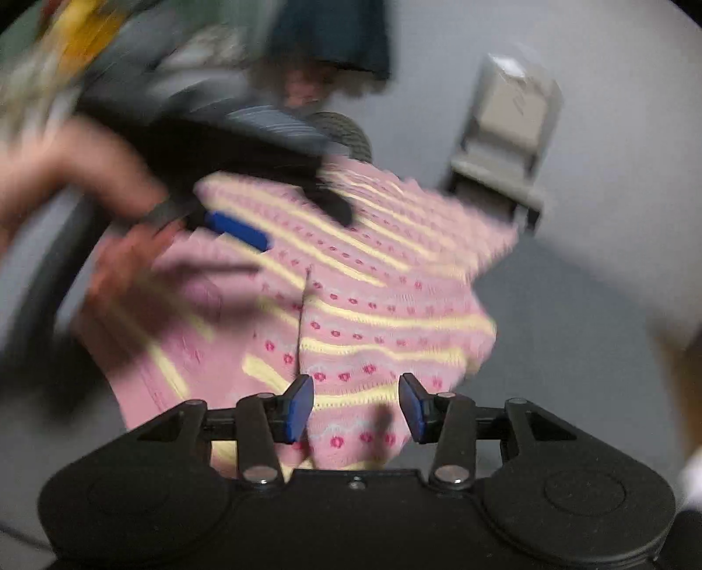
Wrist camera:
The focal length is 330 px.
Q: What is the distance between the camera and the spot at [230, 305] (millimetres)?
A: It's 236mm away.
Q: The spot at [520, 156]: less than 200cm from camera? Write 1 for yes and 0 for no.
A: 1
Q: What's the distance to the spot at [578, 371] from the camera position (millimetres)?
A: The camera is 288mm from the spot at [578, 371].
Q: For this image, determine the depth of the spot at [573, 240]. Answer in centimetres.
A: Roughly 141.7cm from the viewpoint.
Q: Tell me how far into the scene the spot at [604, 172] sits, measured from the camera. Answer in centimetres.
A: It's roughly 116.3cm from the lens.
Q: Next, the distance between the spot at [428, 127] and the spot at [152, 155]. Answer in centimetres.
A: Roughly 156.8cm.
